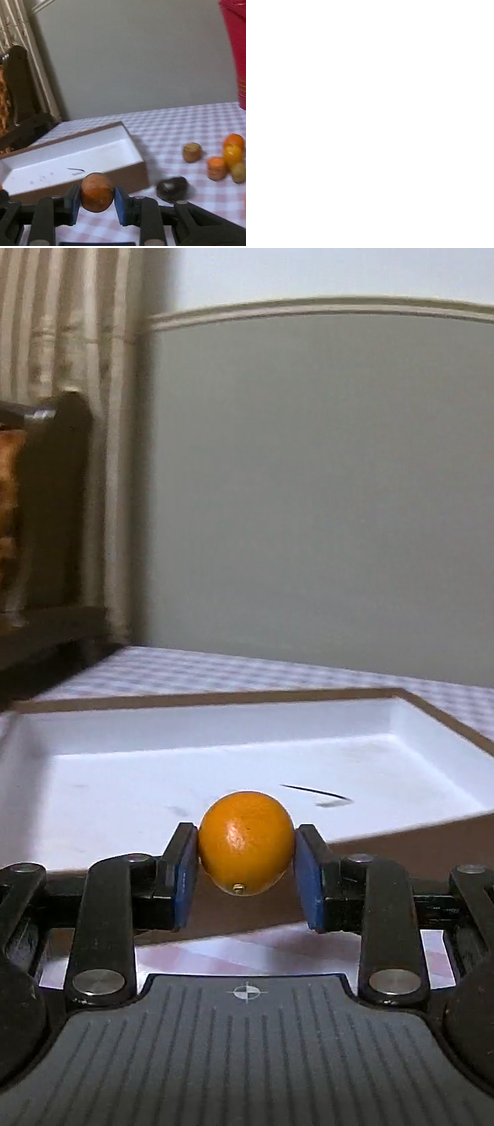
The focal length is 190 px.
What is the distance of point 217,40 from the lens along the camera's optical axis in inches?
19.98

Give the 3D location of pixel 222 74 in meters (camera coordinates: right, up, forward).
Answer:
(0.310, 0.155, 0.538)

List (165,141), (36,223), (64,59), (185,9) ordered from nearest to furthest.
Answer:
(36,223) → (165,141) → (185,9) → (64,59)

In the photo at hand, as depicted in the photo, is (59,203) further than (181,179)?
No

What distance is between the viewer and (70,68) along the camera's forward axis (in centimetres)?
75.8

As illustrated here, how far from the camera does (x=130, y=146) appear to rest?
364 millimetres

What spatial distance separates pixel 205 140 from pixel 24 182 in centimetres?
37.6

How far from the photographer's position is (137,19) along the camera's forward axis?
1.917ft

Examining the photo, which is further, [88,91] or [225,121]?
[88,91]

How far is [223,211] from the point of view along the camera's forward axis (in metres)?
0.18

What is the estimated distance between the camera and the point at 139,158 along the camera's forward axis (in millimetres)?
291

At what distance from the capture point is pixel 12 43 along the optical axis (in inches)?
29.28

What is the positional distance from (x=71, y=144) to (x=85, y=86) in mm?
378

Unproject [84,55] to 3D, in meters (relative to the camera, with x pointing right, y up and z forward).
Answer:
(-0.140, 0.262, 0.710)

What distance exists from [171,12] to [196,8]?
82mm

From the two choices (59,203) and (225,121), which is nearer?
(59,203)

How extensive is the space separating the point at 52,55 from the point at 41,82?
0.428 feet

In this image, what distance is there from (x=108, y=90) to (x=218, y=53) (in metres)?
0.42

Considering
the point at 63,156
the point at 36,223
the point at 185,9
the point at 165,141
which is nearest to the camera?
the point at 36,223

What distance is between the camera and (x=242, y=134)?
0.34m

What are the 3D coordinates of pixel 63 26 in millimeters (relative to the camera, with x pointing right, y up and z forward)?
(-229, 398, 699)

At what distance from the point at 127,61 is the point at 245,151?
0.49 m

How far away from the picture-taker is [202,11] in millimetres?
491
